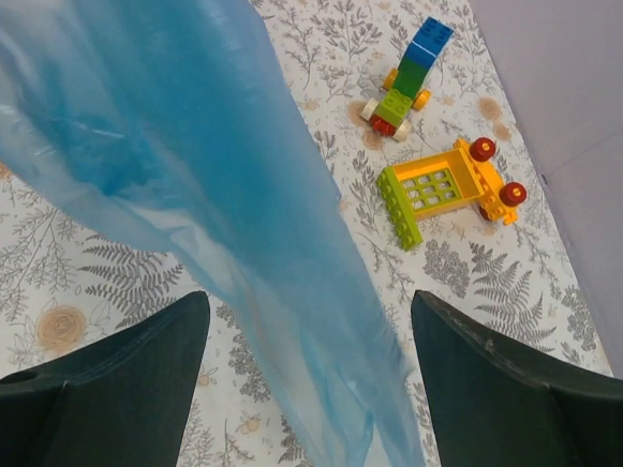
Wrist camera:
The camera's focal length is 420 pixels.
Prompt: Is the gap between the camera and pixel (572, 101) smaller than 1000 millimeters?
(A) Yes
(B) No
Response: A

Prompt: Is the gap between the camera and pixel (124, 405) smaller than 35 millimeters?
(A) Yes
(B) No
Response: B

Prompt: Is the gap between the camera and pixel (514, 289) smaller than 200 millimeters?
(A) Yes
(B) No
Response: B

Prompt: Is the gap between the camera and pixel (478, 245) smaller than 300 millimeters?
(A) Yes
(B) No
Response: B

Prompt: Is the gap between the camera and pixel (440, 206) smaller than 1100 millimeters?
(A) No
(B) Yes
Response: B

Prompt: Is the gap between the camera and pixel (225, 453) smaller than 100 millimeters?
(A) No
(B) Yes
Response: A

